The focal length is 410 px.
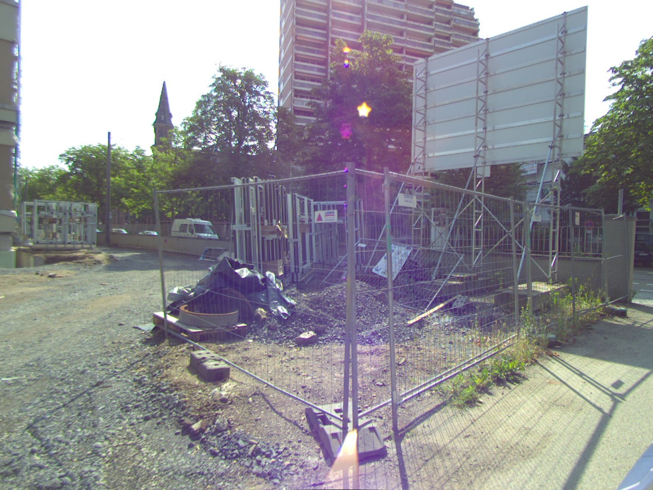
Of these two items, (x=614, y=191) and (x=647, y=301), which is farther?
(x=614, y=191)

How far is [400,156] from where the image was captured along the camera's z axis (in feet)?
59.9

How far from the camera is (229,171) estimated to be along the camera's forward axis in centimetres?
2870

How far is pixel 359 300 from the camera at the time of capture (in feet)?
23.9

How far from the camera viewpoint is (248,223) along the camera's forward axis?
305 inches

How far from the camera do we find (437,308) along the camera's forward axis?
8.08 metres

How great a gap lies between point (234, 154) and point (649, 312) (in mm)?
24413

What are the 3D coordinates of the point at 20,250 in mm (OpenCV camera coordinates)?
(-15299, 271, 20900)

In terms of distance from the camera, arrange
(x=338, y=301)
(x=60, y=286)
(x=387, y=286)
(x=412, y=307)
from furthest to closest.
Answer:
(x=60, y=286)
(x=387, y=286)
(x=412, y=307)
(x=338, y=301)

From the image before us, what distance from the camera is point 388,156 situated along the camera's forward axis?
17.9 m

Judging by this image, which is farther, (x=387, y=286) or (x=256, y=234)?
(x=387, y=286)

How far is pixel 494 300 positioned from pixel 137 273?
1174cm

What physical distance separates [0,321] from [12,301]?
191 cm

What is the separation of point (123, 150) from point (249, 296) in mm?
51708

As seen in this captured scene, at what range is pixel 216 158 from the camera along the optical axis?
26938 mm

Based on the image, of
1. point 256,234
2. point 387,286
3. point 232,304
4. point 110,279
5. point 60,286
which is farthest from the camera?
point 110,279

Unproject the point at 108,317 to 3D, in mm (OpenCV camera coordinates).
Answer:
(-3751, 1197, 7167)

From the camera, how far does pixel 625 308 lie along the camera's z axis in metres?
8.16

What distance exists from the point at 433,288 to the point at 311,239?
237 inches

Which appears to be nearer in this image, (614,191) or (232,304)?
(232,304)

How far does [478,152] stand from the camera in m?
10.8

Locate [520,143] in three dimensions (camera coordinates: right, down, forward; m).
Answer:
(5.14, -2.58, 10.52)

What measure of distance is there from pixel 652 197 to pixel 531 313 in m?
36.1
